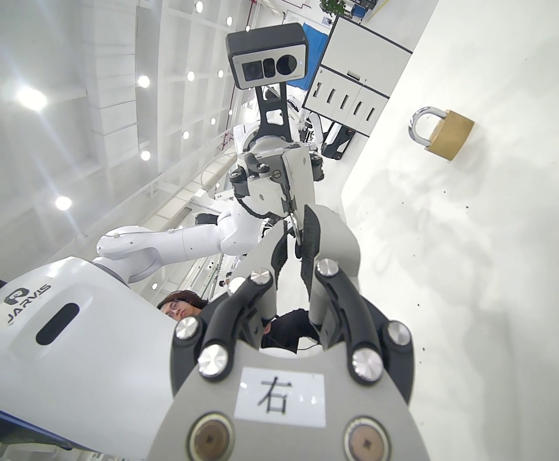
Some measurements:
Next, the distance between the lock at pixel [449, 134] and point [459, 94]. Around 8.2 cm, point to point.
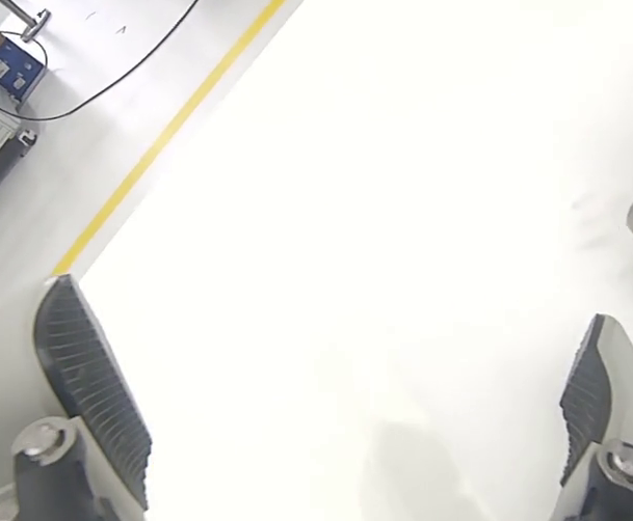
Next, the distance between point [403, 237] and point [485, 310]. Around 6.1 cm, point to point.
